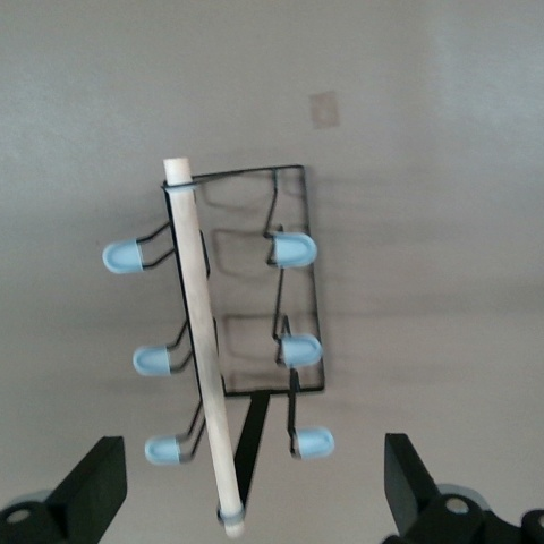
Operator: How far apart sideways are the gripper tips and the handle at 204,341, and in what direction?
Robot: left: 3.7 centimeters
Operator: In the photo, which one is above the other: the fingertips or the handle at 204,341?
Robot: the handle at 204,341
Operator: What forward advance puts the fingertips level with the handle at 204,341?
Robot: roughly 9.8 centimeters
